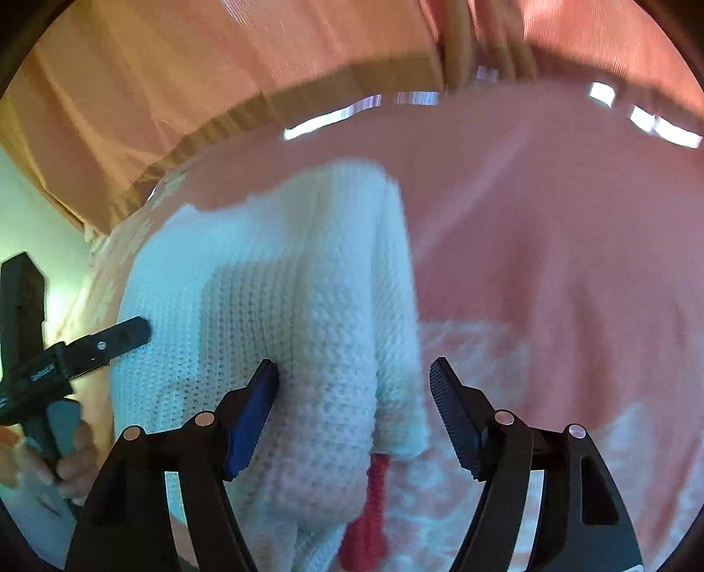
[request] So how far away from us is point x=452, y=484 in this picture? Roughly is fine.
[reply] around 13 centimeters
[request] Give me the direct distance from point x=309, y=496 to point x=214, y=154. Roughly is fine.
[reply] around 57 centimeters
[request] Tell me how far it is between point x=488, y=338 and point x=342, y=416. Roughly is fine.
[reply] around 12 centimeters
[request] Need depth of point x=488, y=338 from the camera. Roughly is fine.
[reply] around 16 centimeters
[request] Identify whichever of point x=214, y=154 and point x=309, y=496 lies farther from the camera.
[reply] point x=214, y=154
